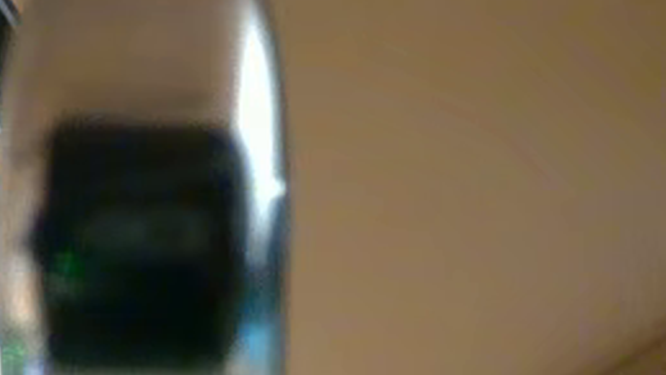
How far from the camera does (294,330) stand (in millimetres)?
922

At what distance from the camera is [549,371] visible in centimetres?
97.5

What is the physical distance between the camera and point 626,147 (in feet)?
3.00

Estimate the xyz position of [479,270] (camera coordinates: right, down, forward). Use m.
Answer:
(0.148, 0.087, 0.930)

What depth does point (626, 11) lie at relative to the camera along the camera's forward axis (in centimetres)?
87.6

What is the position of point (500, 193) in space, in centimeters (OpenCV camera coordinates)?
(16.5, 0.6, 90.9)

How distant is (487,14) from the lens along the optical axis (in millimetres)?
856

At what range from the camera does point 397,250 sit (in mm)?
911

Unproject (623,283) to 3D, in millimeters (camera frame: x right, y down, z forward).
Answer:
(298, 101, 958)

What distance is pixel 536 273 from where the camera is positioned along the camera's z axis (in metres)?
0.94

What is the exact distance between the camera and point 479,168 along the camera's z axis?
0.90 m

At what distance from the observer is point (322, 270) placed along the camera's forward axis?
90.6cm
